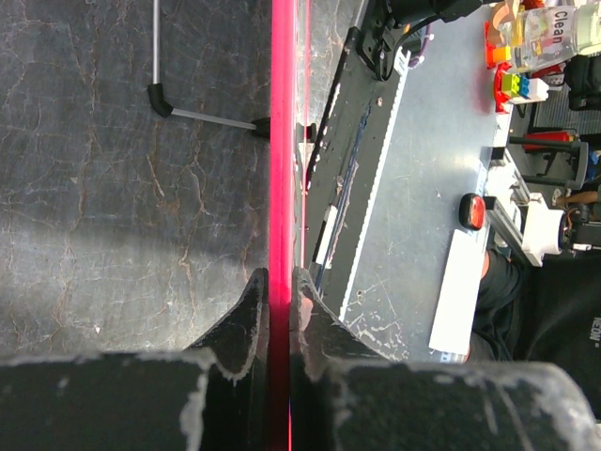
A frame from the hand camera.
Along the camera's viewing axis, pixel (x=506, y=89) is 31.4 in out.
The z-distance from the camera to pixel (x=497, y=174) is 33.9 in.
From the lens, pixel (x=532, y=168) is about 163.2 in away.
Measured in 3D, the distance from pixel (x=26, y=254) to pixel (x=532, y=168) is 183.9 in.
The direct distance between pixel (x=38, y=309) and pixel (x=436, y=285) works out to 23.7 in.
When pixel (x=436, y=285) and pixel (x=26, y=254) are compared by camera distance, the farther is pixel (x=436, y=285).
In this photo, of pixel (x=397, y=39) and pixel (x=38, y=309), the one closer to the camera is pixel (x=38, y=309).
